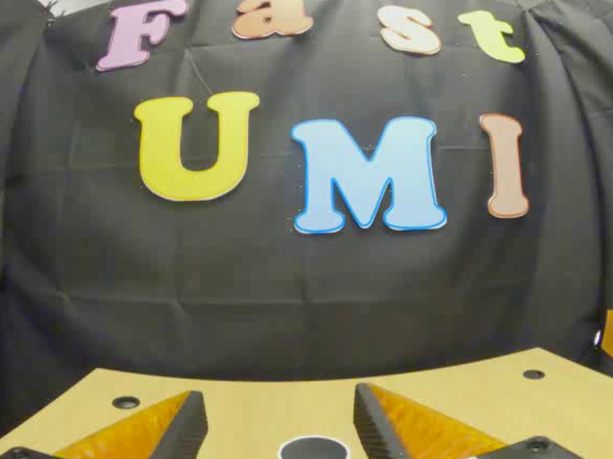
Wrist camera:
Question: what's the real distance the spot at pixel 494,212 to the spot at pixel 345,116
Answer: approx. 43.3 cm

Question: how far away is the spot at pixel 345,116 from the camera in this shot
Answer: approx. 72.1 cm

Question: distance from camera to the spot at pixel 488,288?
Answer: approx. 74.2 cm

Question: Distance from camera to the spot at pixel 334,183: does it exceed 130 cm?
Answer: no

Question: In this photo, does the spot at pixel 482,283 lie less than 50 cm from the point the shot was taken from?
Answer: no

Question: Compute the norm of the vector from the spot at pixel 482,283 to the spot at pixel 334,183.
Answer: approx. 45.4 cm

